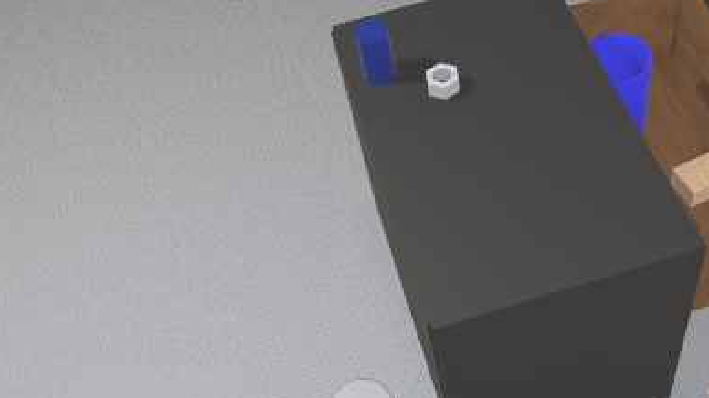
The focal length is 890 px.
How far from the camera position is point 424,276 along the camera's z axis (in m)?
0.796

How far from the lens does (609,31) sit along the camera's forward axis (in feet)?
3.549

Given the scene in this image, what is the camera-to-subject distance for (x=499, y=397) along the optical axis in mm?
886

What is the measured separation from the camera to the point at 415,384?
1088mm

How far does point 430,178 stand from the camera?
867 millimetres
